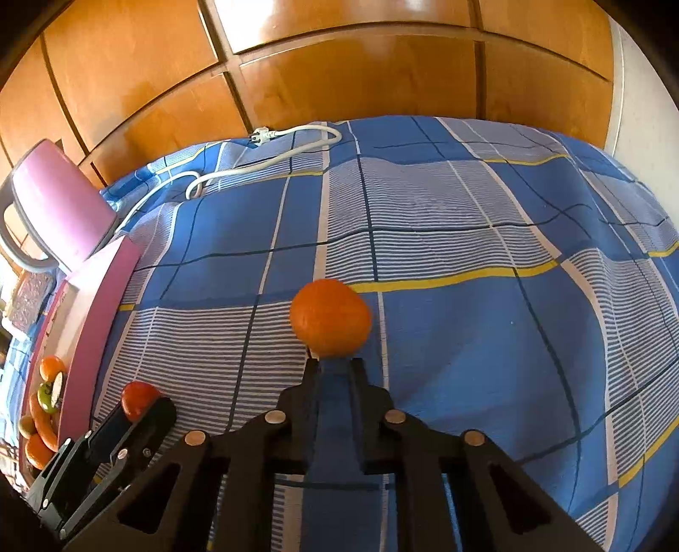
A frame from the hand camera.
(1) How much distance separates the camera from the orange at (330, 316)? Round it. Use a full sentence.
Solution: The depth of the orange at (330, 316) is 11 centimetres.
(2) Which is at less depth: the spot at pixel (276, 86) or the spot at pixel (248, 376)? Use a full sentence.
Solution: Of the spot at pixel (276, 86) and the spot at pixel (248, 376), the one in front from the camera's view is the spot at pixel (248, 376).
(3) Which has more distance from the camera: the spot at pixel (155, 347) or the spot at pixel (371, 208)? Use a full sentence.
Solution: From the camera's viewpoint, the farther of the spot at pixel (371, 208) and the spot at pixel (155, 347) is the spot at pixel (371, 208).
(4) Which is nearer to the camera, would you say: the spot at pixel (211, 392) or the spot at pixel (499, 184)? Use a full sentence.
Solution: Comparing the spot at pixel (211, 392) and the spot at pixel (499, 184), the smaller distance from the camera belongs to the spot at pixel (211, 392).
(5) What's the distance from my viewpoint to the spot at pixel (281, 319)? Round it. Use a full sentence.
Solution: The spot at pixel (281, 319) has a depth from the camera of 15 centimetres.
